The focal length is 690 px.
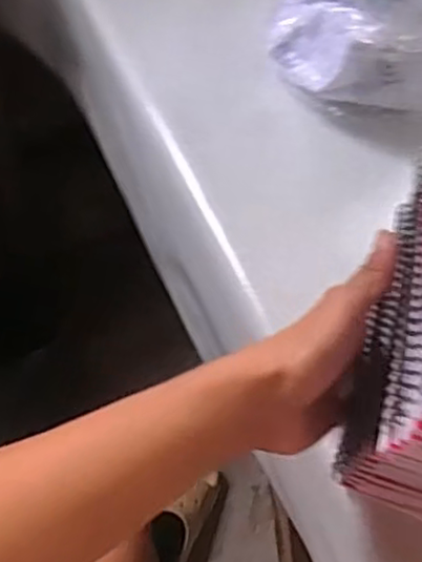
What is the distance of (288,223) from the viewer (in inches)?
20.25

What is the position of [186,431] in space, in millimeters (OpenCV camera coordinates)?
(-11, 66, 314)

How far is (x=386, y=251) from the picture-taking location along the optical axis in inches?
14.22

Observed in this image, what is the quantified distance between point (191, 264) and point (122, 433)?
0.260 metres

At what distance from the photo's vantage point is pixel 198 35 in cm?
61.5

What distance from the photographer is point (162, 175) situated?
1.864 feet

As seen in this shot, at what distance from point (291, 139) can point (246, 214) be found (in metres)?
0.089

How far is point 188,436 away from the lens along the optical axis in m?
0.315

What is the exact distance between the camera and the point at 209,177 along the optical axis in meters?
0.522

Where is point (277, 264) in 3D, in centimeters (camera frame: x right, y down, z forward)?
(4.7, -1.3, 49.3)

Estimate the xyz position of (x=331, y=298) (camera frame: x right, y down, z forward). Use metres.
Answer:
(0.059, 0.008, 0.343)

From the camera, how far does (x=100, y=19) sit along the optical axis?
2.056ft

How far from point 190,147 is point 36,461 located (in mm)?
308

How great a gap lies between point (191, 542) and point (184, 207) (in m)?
0.714

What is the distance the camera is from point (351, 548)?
1.389ft

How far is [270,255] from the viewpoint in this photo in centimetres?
49.6

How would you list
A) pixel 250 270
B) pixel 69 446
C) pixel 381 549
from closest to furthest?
pixel 69 446 → pixel 381 549 → pixel 250 270

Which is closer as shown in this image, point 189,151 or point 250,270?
point 250,270

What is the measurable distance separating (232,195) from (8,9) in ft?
1.999

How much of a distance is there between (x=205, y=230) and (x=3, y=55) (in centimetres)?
64.4

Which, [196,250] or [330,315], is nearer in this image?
[330,315]

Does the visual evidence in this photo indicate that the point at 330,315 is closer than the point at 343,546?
Yes

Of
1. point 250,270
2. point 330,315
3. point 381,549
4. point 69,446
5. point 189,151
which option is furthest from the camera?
point 189,151
